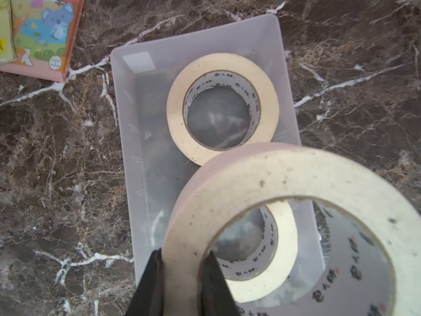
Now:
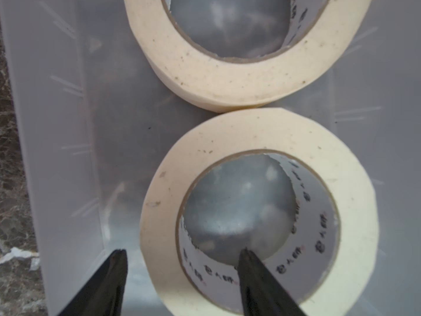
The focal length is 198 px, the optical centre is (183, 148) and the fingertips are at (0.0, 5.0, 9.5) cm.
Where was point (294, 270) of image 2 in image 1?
[261, 258]
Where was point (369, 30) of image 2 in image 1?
[283, 131]
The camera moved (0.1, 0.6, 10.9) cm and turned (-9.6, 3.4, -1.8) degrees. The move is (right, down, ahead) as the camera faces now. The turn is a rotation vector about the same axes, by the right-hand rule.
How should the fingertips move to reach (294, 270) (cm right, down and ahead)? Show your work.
In image 1: (261, 258)
Lens distortion: small
Without the rotation = (261, 258) rotated by (9.6, -3.4, 1.8) degrees = (240, 218)
Parallax in x = 240 - 294 = -54 px
Pixels from centre = 240 - 183 = 57 px
Depth = (focal length * move right - pixels from centre * move ahead) / parallax = (198 * 0.1 - 57 * 10.9) / (-54) = (19.8 - 621.3) / (-54) = -601.5 / (-54) = 11.1 cm
Right of the camera: about 6.3 cm
Down from the camera: about 6.4 cm
From the fingertips = (right, down, depth) - fingertips = (6.3, 6.4, 11.1) - (0.0, 5.0, 9.5) = (6.3, 1.4, 1.6) cm
If I closed now, would that point be between the fingertips? no
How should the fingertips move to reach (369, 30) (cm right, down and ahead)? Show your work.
In image 1: (283, 131)
Lens distortion: small
Without the rotation = (283, 131) rotated by (9.6, -3.4, 1.8) degrees = (272, 101)
Parallax in x = 272 - 369 = -97 px
Pixels from centre = 272 - 183 = 89 px
Depth = (focal length * move right - pixels from centre * move ahead) / parallax = (198 * 0.1 - 89 * 10.9) / (-97) = (19.8 - 970.1) / (-97) = -950.3 / (-97) = 9.8 cm
Right of the camera: about 9.3 cm
Down from the camera: about -5.5 cm
From the fingertips = (right, down, depth) - fingertips = (9.3, -5.5, 9.8) - (0.0, 5.0, 9.5) = (9.3, -10.5, 0.3) cm
If I closed now, would that point be between the fingertips? no
